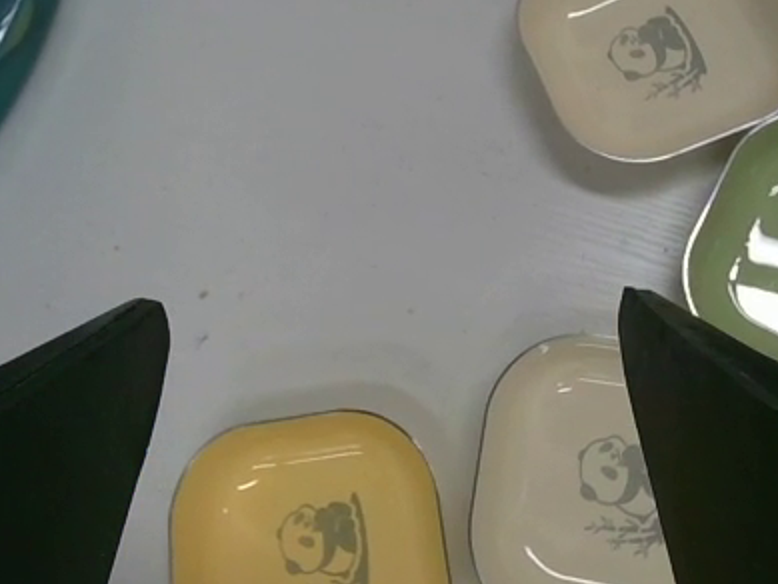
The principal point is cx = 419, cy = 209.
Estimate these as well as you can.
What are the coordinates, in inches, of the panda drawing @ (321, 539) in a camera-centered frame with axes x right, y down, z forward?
(-2.0, 6.8, 16.2)

